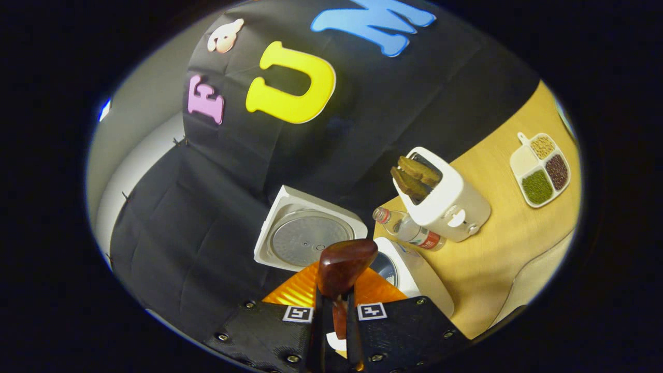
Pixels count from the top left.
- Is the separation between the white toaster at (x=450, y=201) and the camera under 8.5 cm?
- no
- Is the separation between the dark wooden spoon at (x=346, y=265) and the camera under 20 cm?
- yes
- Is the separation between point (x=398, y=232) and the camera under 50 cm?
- yes
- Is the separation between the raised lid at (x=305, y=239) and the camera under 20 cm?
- no
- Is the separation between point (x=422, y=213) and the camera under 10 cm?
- no
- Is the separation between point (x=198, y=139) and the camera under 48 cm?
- no
